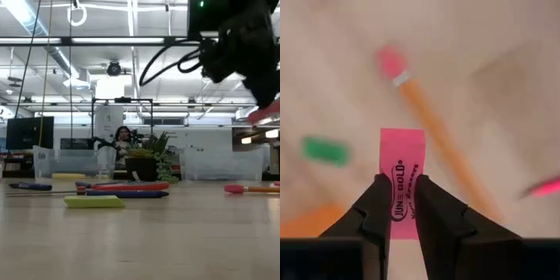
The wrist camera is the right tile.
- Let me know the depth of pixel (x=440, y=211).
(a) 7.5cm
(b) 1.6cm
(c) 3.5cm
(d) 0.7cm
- a
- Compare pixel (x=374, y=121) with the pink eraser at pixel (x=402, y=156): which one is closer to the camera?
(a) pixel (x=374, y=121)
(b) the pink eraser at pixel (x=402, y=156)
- b
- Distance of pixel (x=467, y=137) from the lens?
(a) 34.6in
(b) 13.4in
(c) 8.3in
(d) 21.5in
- c
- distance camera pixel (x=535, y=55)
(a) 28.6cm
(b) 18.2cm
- b
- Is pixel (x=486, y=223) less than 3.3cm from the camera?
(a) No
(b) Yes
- a
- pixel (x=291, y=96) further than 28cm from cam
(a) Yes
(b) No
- b
